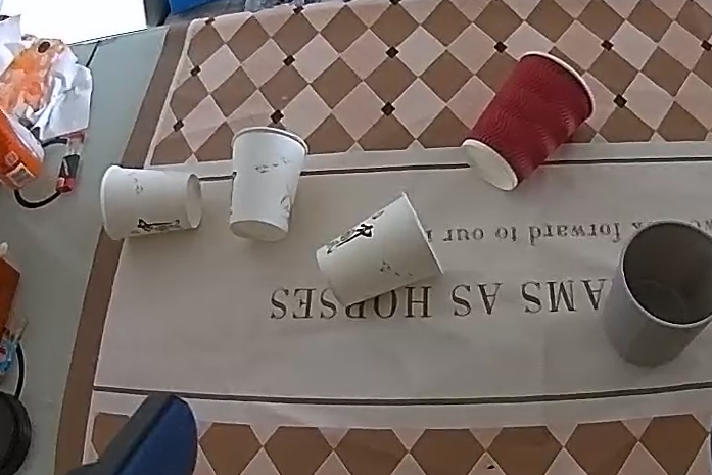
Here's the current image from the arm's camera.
If the frame were rotated by one half-turn, where would the grey mug at pixel [666, 291] sit relative to the white paper cup at pixel [379, 249], right or left?
=> left
Which direction should a lid resting on the white paper cup at pixel [379, 249] be shifted in the image to cover the red paper cup at pixel [533, 120] instead, right or left?
=> right
If the hand sits mid-frame, which side of it, right or left, has less room to spare because of the red paper cup at pixel [533, 120]?
=> right
If the photo were flipped upside down, which of the white paper cup at pixel [379, 249] or the red paper cup at pixel [533, 120] would end up nearer the bottom edge?
=> the red paper cup
